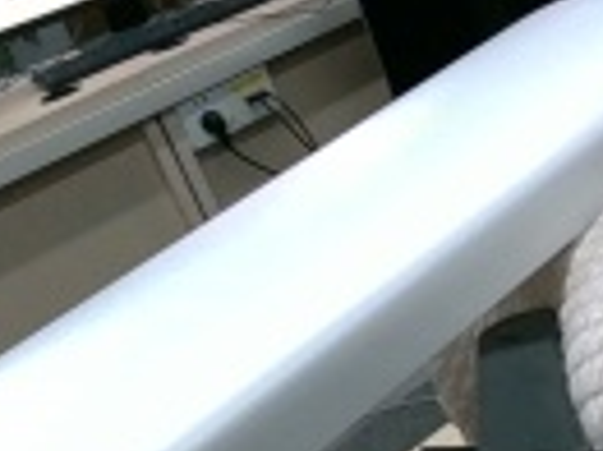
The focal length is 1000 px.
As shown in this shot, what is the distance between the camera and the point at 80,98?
5.460ft

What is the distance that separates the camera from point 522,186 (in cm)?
9.8

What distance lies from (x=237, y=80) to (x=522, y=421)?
1688mm

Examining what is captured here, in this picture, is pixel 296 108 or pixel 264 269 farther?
pixel 296 108

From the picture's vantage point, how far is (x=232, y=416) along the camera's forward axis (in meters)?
0.09

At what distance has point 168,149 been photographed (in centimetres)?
172.3

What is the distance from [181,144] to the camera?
172.8cm

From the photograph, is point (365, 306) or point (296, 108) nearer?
point (365, 306)

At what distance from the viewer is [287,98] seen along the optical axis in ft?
5.87

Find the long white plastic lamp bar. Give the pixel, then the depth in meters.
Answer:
(223, 342), 0.092 meters

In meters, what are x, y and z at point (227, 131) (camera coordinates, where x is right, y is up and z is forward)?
(-0.114, 0.155, 1.756)

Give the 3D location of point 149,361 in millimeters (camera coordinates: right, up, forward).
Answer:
(-13, -12, 94)

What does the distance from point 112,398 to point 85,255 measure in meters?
1.65

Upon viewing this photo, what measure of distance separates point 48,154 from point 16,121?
92 mm

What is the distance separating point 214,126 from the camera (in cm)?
174.3

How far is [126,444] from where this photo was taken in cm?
8.6

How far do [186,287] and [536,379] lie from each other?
36 mm
